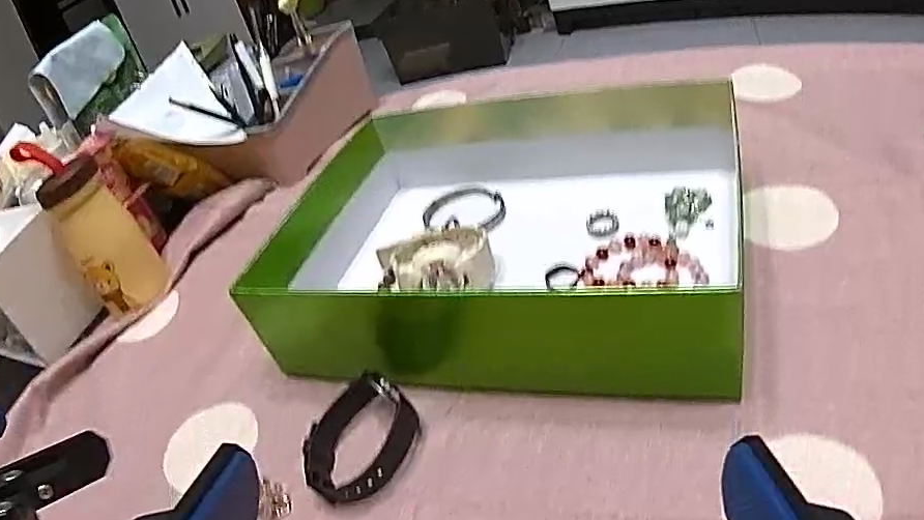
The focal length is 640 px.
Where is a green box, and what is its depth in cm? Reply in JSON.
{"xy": [593, 342], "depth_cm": 28.8}
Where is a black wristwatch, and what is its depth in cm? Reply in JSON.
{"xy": [368, 388], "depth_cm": 34.0}
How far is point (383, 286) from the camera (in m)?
0.424
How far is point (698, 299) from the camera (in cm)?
25.3
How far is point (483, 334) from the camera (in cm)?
30.5
